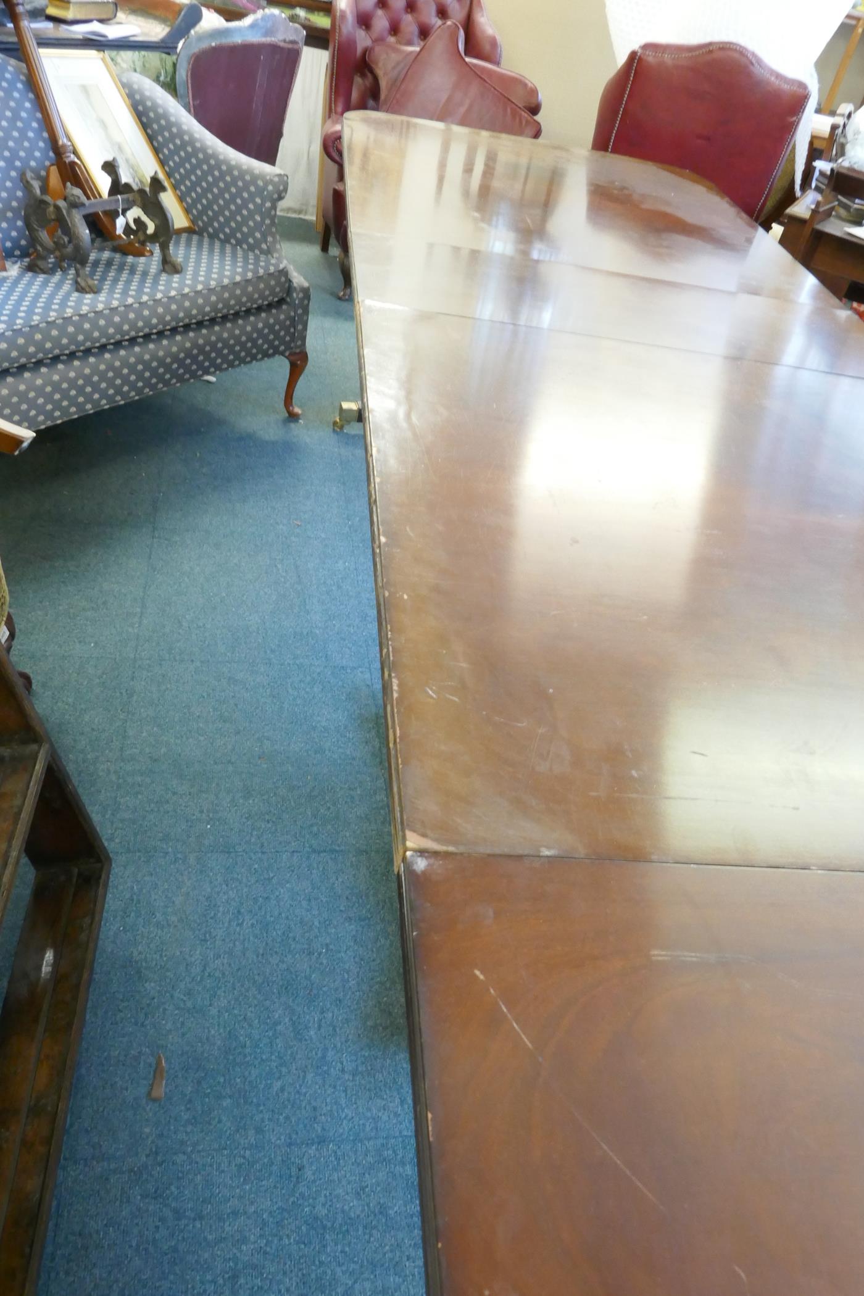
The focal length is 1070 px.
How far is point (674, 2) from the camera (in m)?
3.189
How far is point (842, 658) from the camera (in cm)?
129.2
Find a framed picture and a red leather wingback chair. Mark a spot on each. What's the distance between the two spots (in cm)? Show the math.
Framed picture: at (105, 124), depth ≈ 269.2 cm
Red leather wingback chair: at (703, 117), depth ≈ 315.1 cm
Offset across the image ≈ 163.6 cm
Depth offset = 315.1 - 269.2 = 45.9 cm
Straight-line distance = sqrt(offset across the image^2 + depth offset^2) = sqrt(163.6^2 + 45.9^2) = 169.9 cm
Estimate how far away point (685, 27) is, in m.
3.165
